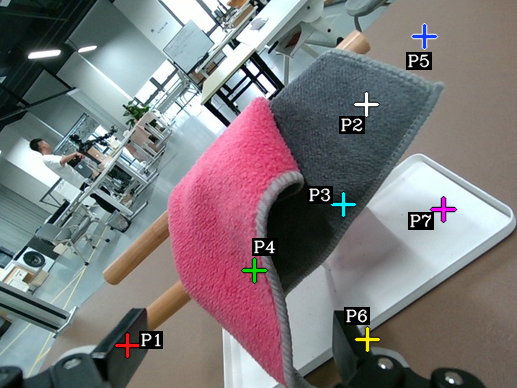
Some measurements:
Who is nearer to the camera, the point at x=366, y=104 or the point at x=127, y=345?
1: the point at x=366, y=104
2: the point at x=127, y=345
2
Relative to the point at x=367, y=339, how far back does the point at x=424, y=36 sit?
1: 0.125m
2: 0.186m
2
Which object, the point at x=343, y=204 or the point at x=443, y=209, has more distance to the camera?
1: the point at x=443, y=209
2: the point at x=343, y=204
1
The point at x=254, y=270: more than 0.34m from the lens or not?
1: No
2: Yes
1
